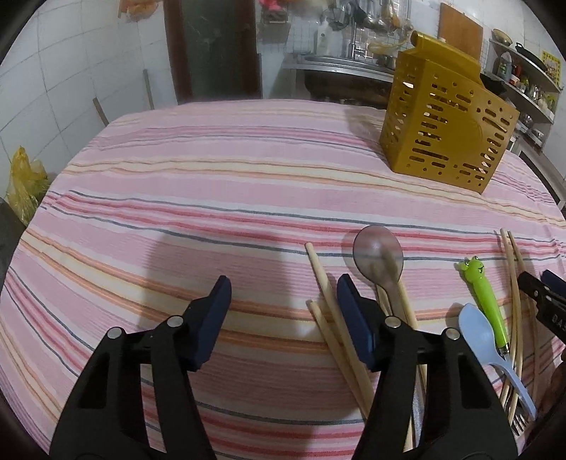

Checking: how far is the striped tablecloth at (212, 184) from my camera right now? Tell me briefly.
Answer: I'd say 18.7 centimetres.
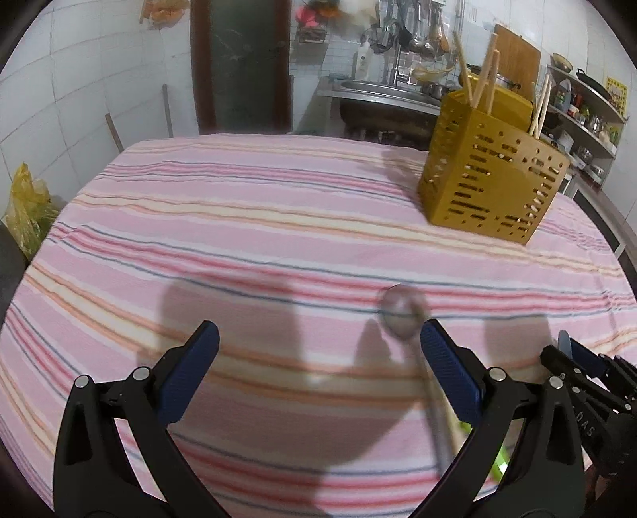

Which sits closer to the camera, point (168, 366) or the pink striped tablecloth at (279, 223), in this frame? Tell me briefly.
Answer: Point (168, 366) is closest.
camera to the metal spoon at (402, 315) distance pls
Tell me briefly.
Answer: 16.2 centimetres or so.
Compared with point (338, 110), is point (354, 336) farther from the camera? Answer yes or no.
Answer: no
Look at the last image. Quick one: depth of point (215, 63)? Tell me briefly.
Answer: Approximately 108.4 centimetres.
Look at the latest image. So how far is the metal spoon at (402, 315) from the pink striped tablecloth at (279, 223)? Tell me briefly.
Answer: I get 12.9 centimetres.
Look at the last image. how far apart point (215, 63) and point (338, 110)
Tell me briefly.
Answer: About 93.7 centimetres.
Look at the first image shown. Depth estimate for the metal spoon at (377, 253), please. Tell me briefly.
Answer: About 12.8 centimetres from the camera.
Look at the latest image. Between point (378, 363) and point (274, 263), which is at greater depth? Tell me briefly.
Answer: Point (274, 263) is deeper.
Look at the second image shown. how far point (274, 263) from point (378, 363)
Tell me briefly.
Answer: Roughly 10.4 centimetres in a straight line.
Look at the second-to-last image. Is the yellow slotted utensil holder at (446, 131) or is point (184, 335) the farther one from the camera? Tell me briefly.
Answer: Probably the yellow slotted utensil holder at (446, 131).
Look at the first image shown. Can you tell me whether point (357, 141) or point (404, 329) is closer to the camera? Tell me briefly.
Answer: Point (404, 329) is nearer the lens.
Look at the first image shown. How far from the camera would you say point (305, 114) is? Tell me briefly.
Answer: The depth is 28.9 centimetres.
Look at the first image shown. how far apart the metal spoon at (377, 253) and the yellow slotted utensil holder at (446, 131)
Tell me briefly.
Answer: About 15.8 centimetres.
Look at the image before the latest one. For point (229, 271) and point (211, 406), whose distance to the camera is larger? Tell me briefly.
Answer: Point (229, 271), it's more distant.
